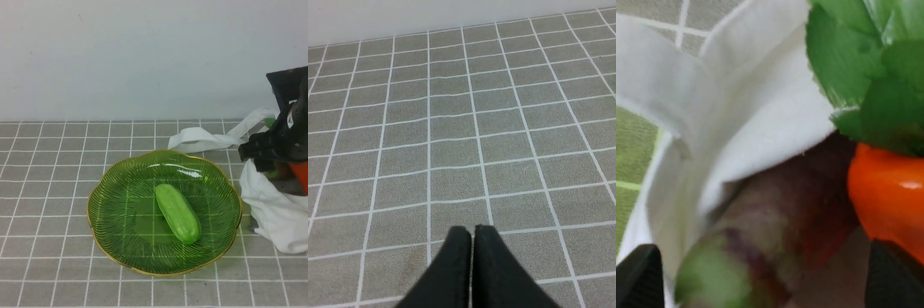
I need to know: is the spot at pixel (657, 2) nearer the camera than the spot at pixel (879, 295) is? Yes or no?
No.
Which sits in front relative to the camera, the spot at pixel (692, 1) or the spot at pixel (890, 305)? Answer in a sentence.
Checking the spot at pixel (692, 1) against the spot at pixel (890, 305), the one with less depth is the spot at pixel (890, 305).
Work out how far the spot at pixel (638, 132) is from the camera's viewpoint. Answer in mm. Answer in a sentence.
The range from the camera to the spot at pixel (638, 132) is 217 mm.
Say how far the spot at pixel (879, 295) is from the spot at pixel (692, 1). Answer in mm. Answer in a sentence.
The spot at pixel (692, 1) lies at a distance from the spot at pixel (879, 295) of about 188 mm.
